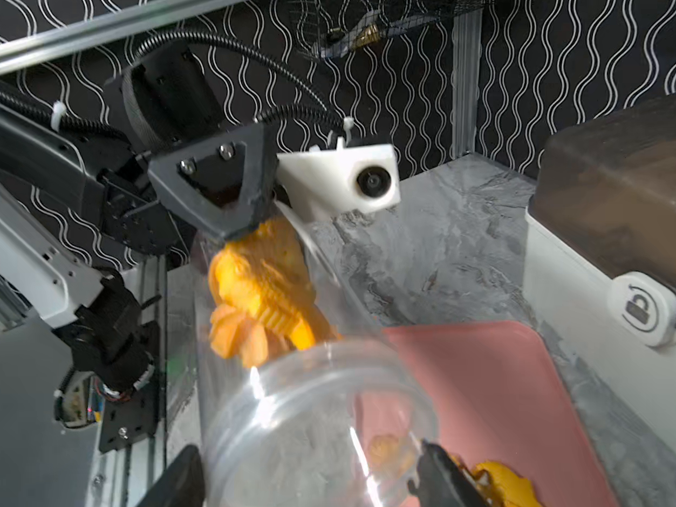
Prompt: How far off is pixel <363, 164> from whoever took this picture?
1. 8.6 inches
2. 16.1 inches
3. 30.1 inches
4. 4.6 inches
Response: 1

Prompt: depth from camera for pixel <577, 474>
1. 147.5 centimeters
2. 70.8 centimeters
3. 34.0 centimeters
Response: 3

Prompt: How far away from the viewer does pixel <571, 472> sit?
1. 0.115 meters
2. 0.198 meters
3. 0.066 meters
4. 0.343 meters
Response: 4

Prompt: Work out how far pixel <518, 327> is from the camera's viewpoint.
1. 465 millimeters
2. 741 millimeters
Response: 1

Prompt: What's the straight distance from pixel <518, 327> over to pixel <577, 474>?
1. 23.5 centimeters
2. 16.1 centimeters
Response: 2

